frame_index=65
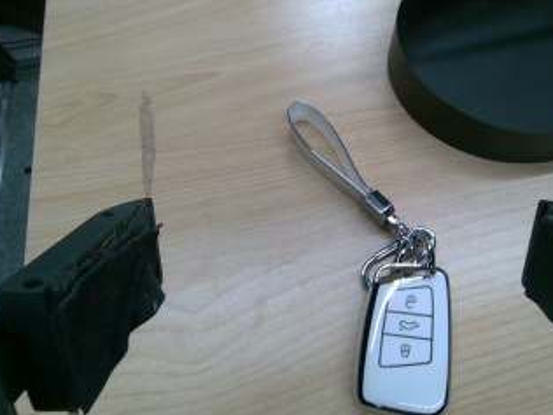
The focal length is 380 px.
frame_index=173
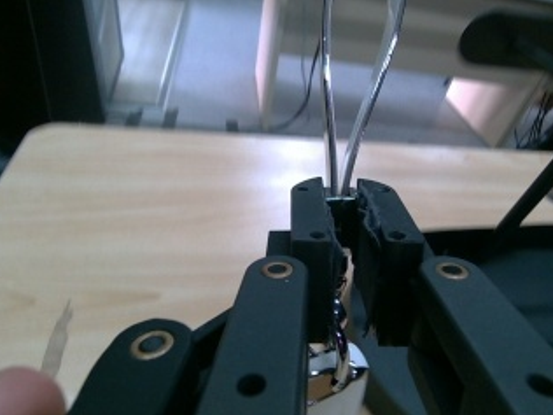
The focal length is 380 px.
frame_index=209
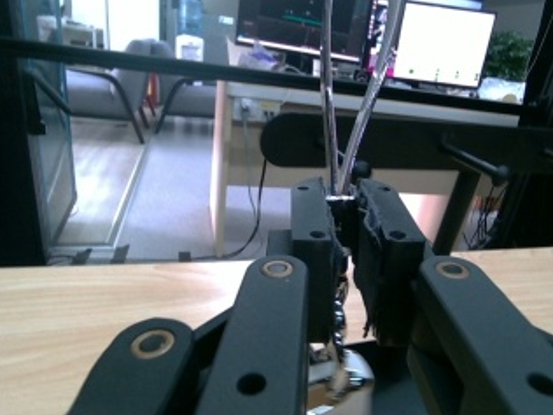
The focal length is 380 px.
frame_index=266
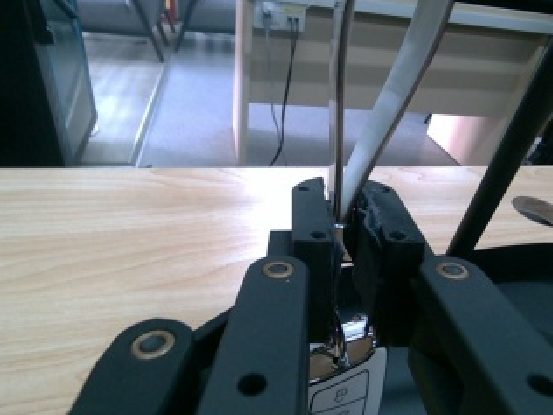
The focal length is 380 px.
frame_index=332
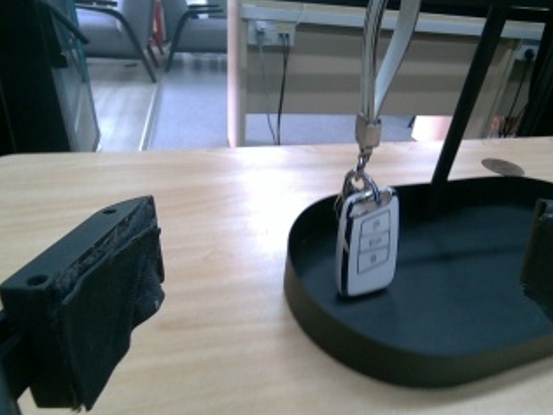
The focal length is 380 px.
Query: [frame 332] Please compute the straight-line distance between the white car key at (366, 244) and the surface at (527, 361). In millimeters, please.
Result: roughly 111 mm
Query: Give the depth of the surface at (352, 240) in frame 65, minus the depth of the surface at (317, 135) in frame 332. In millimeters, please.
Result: -1919 mm
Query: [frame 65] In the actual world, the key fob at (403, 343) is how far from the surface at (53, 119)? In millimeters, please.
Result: roughly 260 mm
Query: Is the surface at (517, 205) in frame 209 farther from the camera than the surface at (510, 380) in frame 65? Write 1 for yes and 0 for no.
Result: 1
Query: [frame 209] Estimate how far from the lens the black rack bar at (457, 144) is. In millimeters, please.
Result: roughly 181 mm
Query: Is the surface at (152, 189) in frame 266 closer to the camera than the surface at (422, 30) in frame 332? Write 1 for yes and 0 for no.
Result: 1
